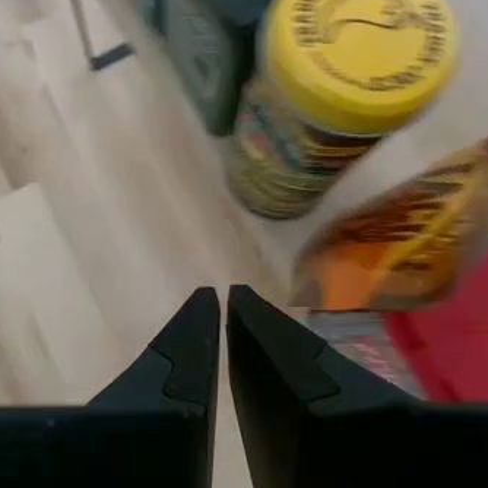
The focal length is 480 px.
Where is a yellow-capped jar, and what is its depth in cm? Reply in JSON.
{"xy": [355, 37], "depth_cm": 11.9}
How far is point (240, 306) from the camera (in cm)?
9.2
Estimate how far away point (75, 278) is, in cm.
35.7
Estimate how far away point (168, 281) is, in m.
0.358
